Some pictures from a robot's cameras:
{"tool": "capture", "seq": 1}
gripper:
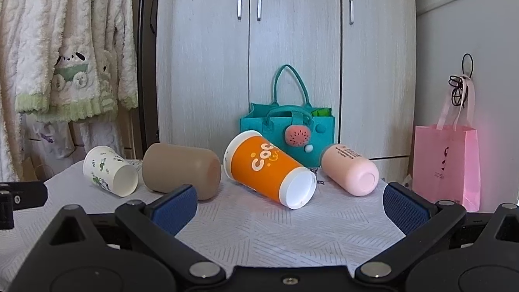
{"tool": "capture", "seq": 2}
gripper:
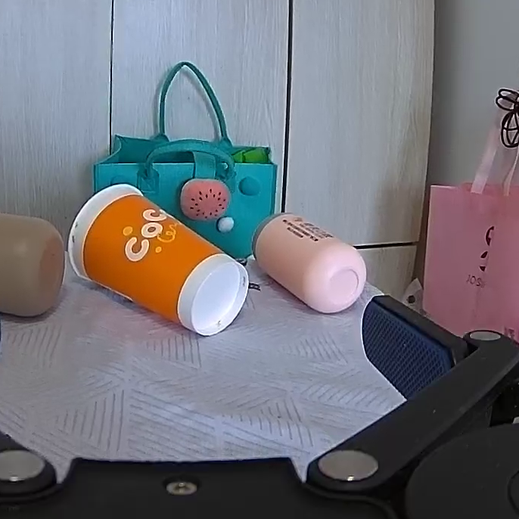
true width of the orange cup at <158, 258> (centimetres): 7.1
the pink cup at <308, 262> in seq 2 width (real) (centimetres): 5.8
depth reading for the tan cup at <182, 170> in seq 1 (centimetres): 37.8
